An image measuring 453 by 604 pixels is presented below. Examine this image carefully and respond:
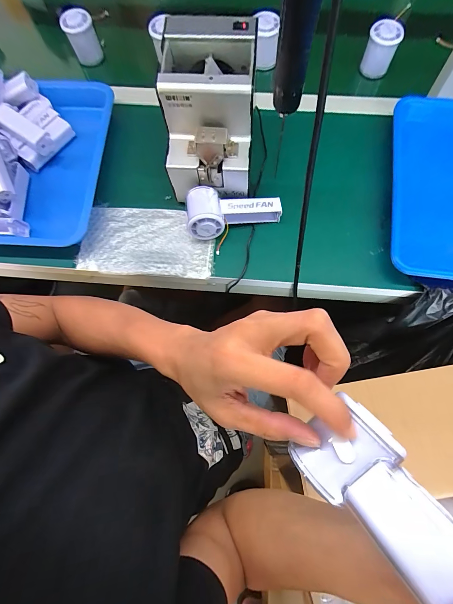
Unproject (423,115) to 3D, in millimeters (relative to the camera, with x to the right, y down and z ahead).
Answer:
(358, -325, 537)

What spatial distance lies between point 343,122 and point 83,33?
0.527m

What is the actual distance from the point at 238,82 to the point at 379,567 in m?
0.514

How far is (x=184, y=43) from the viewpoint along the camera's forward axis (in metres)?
0.433

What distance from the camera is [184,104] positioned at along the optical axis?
0.412 metres

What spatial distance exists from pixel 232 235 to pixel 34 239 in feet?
1.032

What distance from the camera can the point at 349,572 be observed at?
17.0cm

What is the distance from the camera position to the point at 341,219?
470mm

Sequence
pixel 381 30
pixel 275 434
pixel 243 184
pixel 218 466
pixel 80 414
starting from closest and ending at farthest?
pixel 275 434 < pixel 80 414 < pixel 218 466 < pixel 243 184 < pixel 381 30

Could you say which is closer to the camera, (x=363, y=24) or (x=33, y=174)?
(x=33, y=174)

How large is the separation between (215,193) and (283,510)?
0.442 m

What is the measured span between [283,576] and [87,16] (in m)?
0.939

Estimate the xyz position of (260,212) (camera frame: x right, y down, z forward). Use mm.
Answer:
(57, -134, 466)

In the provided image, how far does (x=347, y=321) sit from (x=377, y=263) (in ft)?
0.432

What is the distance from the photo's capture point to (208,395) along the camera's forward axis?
188 millimetres

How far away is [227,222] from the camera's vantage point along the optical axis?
0.474m

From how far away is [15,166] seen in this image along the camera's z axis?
21.07 inches

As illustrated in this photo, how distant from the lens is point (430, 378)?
0.397 m

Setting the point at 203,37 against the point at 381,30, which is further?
the point at 381,30

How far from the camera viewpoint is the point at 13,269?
0.521m

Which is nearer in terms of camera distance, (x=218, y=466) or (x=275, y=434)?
(x=275, y=434)

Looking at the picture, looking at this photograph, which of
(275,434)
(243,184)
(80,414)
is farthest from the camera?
(243,184)

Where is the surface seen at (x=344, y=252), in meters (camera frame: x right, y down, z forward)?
(0.192, -0.072, 0.453)
